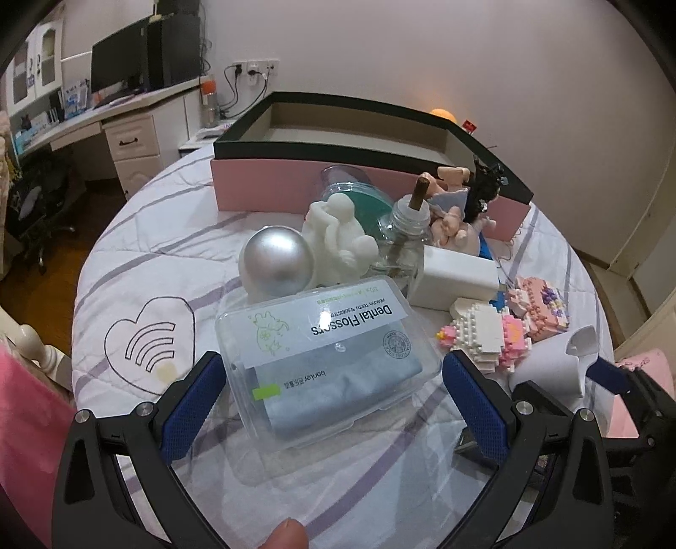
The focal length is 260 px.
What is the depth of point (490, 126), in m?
1.08
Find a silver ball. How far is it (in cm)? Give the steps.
Location: (275, 260)
Opposite edges: (239, 266), (313, 257)
Apparent size = sqrt((313 - 239)^2 + (266 - 257)^2) = 75 px
Real size: about 3.7 cm
Depth = focal length * real size / apparent size = 260 * 3.7 / 75 = 12.8 cm
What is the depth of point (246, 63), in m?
0.93
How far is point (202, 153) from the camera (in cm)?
27.0
